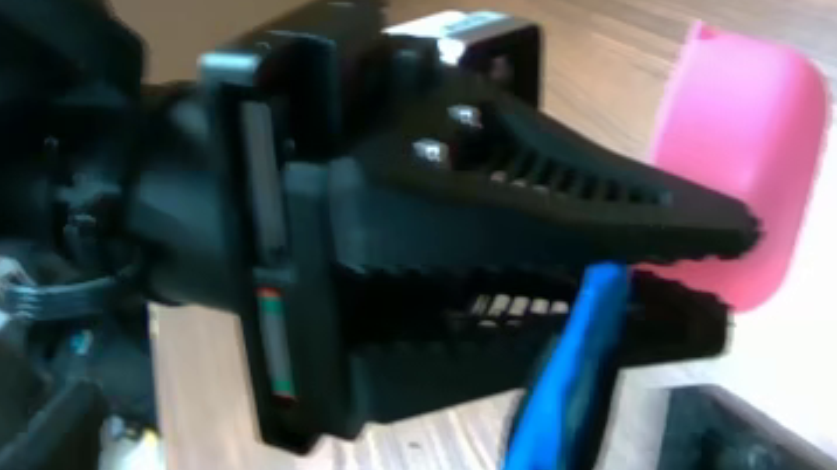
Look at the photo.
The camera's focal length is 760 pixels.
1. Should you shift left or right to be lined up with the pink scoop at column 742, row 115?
Right.
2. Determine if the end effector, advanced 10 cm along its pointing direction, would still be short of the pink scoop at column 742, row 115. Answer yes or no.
No.
